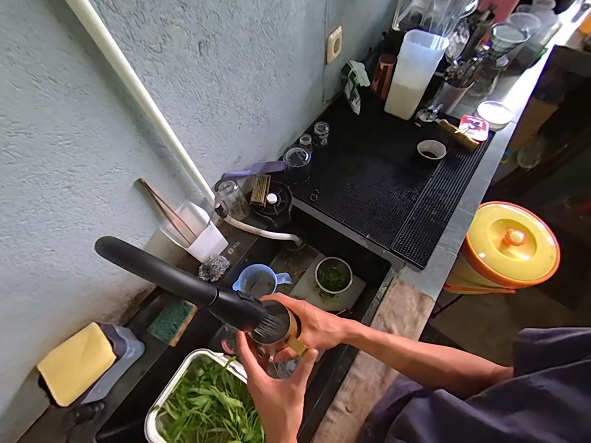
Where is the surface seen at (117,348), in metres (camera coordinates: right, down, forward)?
(-0.360, 0.258, 0.505)

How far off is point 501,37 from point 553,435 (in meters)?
1.008

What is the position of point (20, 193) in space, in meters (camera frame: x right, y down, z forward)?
(-0.355, -0.037, 0.322)

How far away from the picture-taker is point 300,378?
35.9 cm

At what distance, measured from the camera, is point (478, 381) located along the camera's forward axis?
0.386 m

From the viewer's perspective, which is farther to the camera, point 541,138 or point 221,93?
point 541,138

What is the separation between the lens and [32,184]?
1.075 feet

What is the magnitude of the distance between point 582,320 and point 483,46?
1544 millimetres

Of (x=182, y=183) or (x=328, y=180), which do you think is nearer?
(x=182, y=183)

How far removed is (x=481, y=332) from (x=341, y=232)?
132.3cm

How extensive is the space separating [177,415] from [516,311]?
1725 millimetres

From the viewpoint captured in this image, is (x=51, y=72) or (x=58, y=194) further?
(x=58, y=194)

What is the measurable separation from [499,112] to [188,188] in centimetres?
106.0

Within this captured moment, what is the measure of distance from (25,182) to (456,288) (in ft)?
3.847

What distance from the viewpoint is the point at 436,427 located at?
13.05 inches

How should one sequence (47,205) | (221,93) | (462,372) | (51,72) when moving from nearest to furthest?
(51,72) → (47,205) → (462,372) → (221,93)

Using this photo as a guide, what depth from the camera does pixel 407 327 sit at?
59.4cm

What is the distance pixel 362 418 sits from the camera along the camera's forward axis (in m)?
0.514

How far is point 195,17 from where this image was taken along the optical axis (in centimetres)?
39.0

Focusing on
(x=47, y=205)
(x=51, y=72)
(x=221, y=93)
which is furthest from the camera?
(x=221, y=93)

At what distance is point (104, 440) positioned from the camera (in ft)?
1.731

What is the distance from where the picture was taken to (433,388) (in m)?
0.416

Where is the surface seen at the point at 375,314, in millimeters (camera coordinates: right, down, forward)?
(197, 227, 610)
